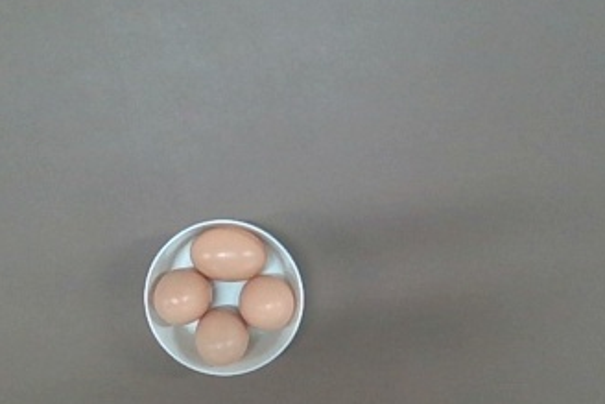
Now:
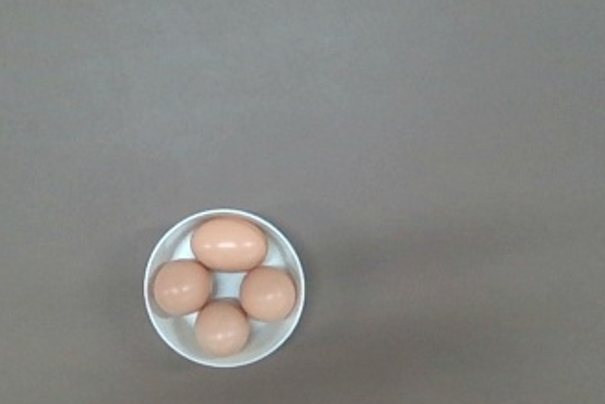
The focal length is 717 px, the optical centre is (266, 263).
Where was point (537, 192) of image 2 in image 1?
[535, 200]
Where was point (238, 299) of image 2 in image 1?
[238, 308]
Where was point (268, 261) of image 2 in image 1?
[267, 269]
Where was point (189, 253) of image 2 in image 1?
[188, 262]
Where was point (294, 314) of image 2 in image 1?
[293, 322]
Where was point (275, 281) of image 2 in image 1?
[275, 290]
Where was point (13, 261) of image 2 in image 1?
[14, 270]
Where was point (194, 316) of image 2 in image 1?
[194, 325]
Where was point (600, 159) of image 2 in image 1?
[598, 166]
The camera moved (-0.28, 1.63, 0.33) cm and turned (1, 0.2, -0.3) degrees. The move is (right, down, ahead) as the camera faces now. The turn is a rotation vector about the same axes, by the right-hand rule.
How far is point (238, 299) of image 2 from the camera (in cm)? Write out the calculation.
In image 1: (238, 308)
Lens distortion: small
With the camera's turn undone = (238, 308) rotated by (-1, -0.2, 0.3) degrees = (235, 320)
Disparity in y = 320 - 299 = 21 px
Pixels from centre = 320 - 263 = 57 px
Depth = (focal length · move down - pixels from centre · move ahead) / disparity = (717 · 1.63 - 57 · 0.33) / 21 = (1168.71 - 18.81) / 21 = 1149.9 / 21 = 54.8 cm
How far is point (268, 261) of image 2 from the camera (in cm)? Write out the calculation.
In image 1: (267, 269)
Lens distortion: small
With the camera's turn undone = (267, 269) rotated by (-1, -0.2, 0.3) degrees = (264, 282)
Disparity in y = 282 - 261 = 21 px
Pixels from centre = 282 - 263 = 19 px
Depth = (focal length · move down - pixels from centre · move ahead) / disparity = (717 · 1.63 - 19 · 0.33) / 21 = (1168.71 - 6.27) / 21 = 1162.44 / 21 = 55.4 cm
